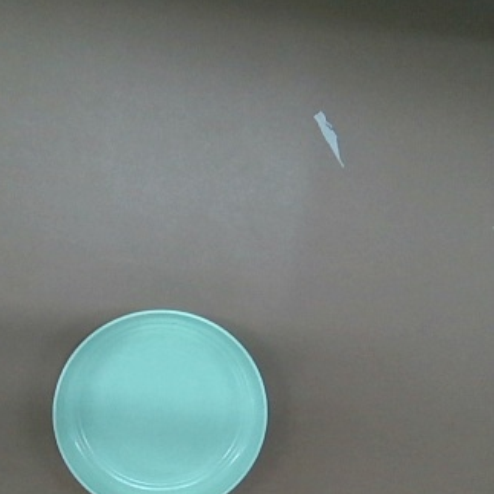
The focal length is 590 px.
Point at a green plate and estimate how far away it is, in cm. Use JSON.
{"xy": [161, 412], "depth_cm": 56.4}
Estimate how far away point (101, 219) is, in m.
0.543
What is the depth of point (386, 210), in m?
0.556
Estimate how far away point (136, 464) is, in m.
0.568
